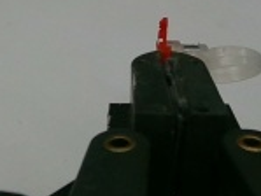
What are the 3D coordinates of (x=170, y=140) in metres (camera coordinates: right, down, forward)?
(0.008, 0.008, 0.078)

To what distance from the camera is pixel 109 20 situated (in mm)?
274

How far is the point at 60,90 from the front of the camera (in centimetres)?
23.0

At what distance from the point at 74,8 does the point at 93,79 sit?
7.9 cm

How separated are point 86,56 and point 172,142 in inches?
7.01

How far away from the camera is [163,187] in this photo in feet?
0.27

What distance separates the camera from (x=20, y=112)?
21.9 cm

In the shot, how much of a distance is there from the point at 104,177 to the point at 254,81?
187 millimetres

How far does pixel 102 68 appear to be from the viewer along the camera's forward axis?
241 millimetres

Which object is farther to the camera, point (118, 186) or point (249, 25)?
point (249, 25)

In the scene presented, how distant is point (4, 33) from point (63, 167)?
121mm

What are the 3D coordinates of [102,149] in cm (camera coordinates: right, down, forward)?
(-0.5, 0.9, 6.9)

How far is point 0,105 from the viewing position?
223mm

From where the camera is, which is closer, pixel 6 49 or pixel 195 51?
pixel 195 51

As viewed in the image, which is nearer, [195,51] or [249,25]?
[195,51]

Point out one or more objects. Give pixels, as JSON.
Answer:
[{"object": "clear plastic ring", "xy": [230, 62]}]

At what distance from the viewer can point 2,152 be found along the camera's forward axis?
202 millimetres

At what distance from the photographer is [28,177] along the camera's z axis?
19.2cm
